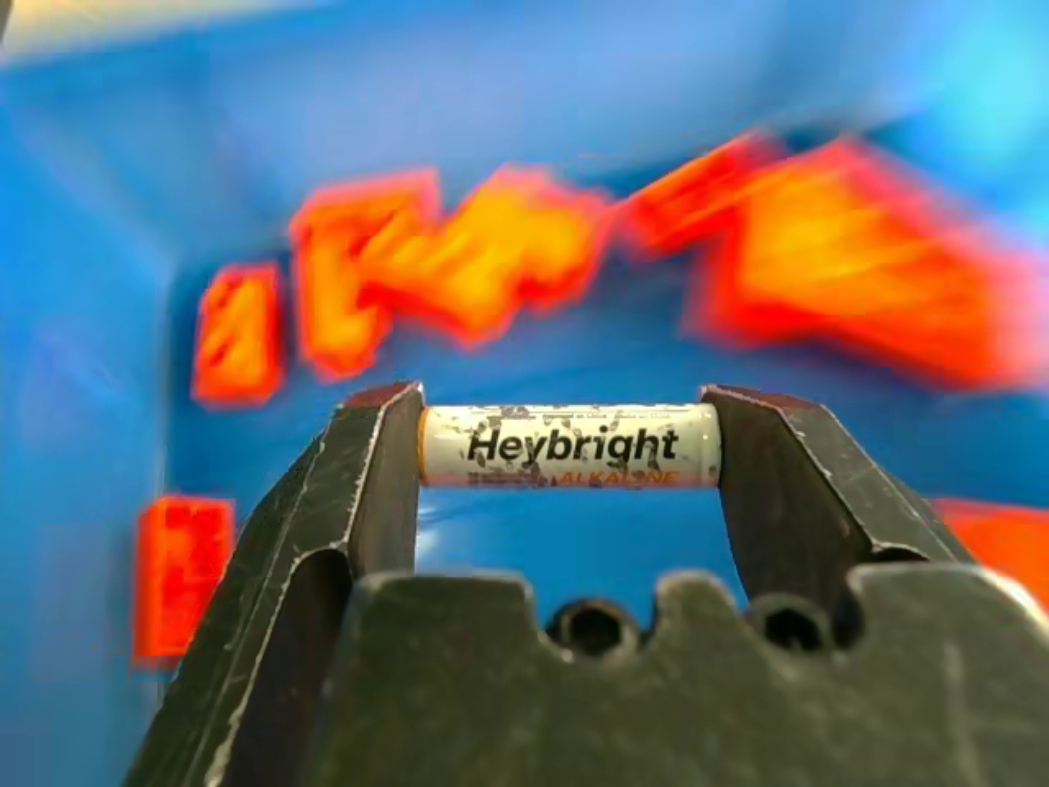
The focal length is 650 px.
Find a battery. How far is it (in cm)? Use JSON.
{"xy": [628, 446], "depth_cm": 9.7}
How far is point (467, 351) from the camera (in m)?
0.155
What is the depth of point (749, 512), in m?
0.092
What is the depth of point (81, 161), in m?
0.146
